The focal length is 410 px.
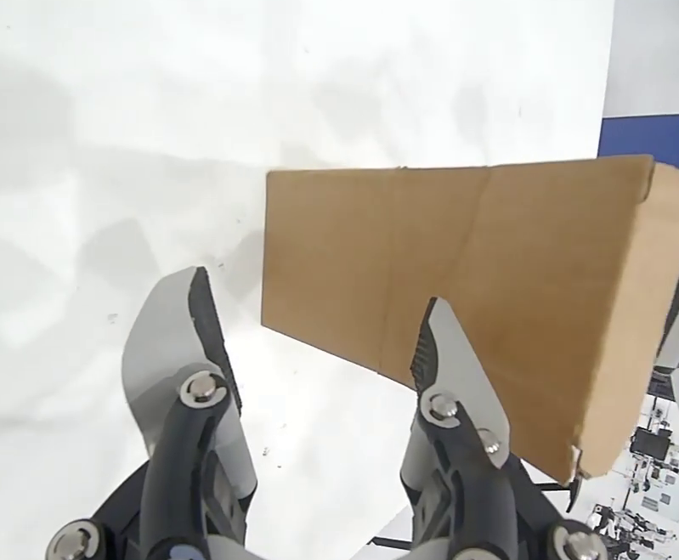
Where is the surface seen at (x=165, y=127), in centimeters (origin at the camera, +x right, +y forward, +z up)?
(-7.0, 16.5, 6.2)

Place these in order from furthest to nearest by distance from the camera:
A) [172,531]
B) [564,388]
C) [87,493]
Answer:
[87,493] → [564,388] → [172,531]

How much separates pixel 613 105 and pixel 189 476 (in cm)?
409.4

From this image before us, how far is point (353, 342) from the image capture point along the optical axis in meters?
0.176

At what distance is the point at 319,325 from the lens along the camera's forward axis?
0.189 metres

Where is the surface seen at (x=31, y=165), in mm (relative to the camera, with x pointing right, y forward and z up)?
(-104, 133, 39)

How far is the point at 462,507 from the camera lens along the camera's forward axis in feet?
0.213

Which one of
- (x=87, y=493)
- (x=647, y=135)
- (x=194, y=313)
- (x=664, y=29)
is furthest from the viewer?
(x=664, y=29)

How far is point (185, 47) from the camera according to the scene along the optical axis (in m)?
0.166

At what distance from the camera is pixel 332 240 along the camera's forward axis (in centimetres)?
18.0

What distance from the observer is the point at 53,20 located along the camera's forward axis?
0.132 meters

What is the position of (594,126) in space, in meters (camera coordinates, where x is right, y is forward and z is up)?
(0.360, 0.588, 0.218)

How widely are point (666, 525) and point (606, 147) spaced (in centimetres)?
714.6

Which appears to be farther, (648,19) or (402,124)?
(648,19)

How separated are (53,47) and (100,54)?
15 mm

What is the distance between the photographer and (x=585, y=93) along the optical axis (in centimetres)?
53.4

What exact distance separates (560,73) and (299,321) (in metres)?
0.449

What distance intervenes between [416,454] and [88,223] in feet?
0.461

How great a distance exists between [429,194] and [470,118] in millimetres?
236

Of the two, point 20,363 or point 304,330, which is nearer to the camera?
point 20,363

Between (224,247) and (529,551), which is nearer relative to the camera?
(529,551)

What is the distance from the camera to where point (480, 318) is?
0.425ft

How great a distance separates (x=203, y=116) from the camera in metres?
0.177
